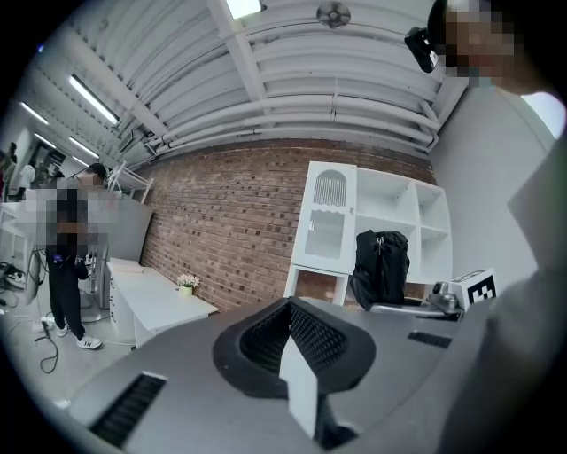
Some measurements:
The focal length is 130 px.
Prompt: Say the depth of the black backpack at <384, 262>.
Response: About 6.0 inches

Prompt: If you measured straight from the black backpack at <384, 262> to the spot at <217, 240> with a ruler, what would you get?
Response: About 48.9 inches

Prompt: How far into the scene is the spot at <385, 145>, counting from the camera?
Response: About 41.3 inches

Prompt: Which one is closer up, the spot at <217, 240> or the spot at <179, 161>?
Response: The spot at <217, 240>

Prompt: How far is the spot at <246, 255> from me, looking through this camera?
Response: About 41.2 inches

